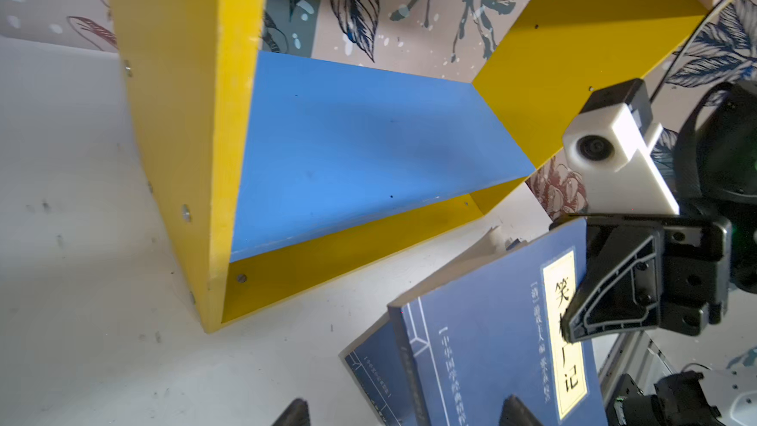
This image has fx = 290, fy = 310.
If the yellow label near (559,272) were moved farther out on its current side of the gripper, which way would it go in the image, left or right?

right

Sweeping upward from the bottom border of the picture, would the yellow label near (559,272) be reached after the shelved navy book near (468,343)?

yes

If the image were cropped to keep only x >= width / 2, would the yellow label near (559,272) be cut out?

no

